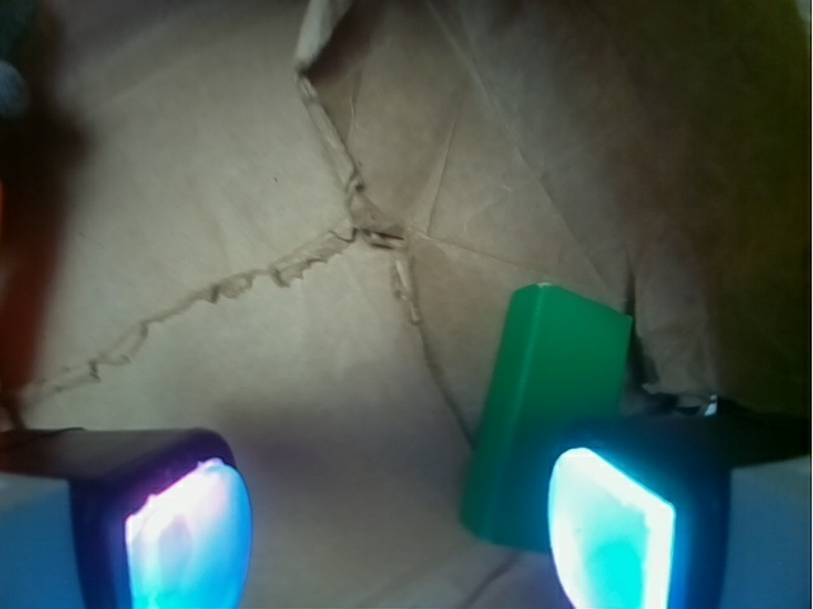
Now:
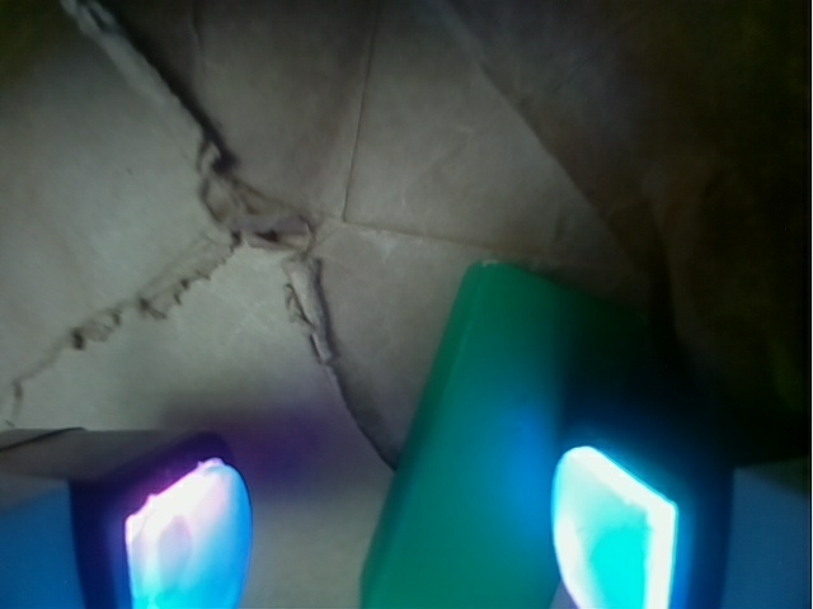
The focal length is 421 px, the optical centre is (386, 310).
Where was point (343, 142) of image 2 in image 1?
[430, 184]
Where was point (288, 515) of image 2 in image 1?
[360, 451]
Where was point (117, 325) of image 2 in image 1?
[249, 286]
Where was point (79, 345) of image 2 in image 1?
[213, 298]
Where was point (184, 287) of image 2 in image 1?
[308, 265]
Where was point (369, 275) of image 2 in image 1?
[439, 273]
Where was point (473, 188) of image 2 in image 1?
[510, 225]
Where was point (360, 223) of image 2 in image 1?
[436, 238]
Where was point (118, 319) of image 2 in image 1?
[251, 282]
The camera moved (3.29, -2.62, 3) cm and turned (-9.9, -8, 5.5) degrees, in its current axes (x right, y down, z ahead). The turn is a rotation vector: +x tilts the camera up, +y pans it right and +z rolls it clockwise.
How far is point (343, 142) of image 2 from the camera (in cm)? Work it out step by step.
Same point in image 1: (430, 184)
Lens distortion: small
Corrected for the turn = (430, 184) rotated by (9.9, 8, -5.5) degrees = (479, 88)
Parallax in x = 479 - 343 = 136 px
Pixels from centre = 479 - 386 = 93 px
Depth = (focal length × move right - pixels from centre × move ahead) / parallax = (421 × 3.29 - 93 × 3) / 136 = (1385.09 - 279) / 136 = 1106.09 / 136 = 8.1 cm
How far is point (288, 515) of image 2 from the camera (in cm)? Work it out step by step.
Same point in image 1: (360, 451)
Lens distortion: small
Corrected for the turn = (360, 451) rotated by (9.9, 8, -5.5) degrees = (429, 373)
Parallax in y = 373 - 515 = -142 px
Pixels from centre = 373 - 310 = 63 px
Depth = (focal length × move down - pixels from centre × move ahead) / parallax = (421 × (-2.62) - 63 × 3) / (-142) = (-1103.02 - 189) / (-142) = -1292.02 / (-142) = 9.1 cm
